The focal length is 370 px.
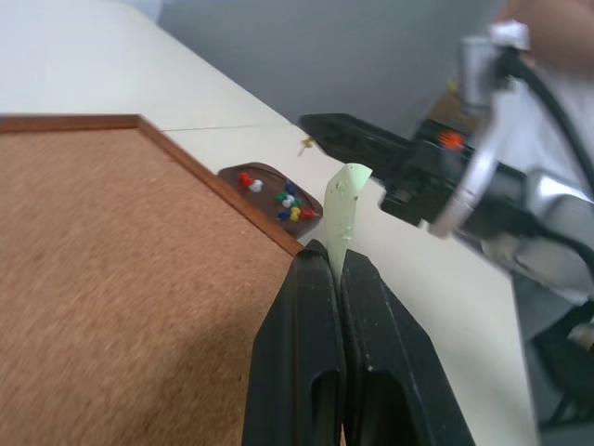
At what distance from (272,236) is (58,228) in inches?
5.22

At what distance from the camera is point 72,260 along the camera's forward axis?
16.4 cm

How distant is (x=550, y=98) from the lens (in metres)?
0.17

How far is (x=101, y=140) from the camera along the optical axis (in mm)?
253

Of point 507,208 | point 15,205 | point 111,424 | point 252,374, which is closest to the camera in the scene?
point 252,374

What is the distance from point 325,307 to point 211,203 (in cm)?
20.8

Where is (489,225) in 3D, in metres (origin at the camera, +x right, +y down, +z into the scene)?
(0.106, 0.000, 0.202)

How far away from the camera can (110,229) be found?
0.628ft

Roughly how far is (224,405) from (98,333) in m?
0.06

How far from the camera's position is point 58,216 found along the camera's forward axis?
7.09 inches

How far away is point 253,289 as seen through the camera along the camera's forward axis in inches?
8.28

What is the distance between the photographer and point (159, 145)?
0.29 m

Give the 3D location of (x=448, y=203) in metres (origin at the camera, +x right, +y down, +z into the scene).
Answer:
(0.082, -0.012, 0.198)

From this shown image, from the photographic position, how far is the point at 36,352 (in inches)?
5.02

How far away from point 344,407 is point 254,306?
143 millimetres

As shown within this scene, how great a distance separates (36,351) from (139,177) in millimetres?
137

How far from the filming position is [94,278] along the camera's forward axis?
0.16 meters

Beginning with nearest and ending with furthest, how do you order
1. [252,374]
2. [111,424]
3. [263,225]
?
[252,374] → [111,424] → [263,225]

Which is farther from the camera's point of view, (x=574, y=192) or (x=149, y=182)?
(x=149, y=182)

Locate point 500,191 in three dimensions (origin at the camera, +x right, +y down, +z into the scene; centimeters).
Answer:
(10.8, -1.8, 19.4)

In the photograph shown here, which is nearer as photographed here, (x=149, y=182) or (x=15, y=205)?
(x=15, y=205)

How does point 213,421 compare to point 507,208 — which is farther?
point 507,208

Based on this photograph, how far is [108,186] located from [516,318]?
0.48 metres
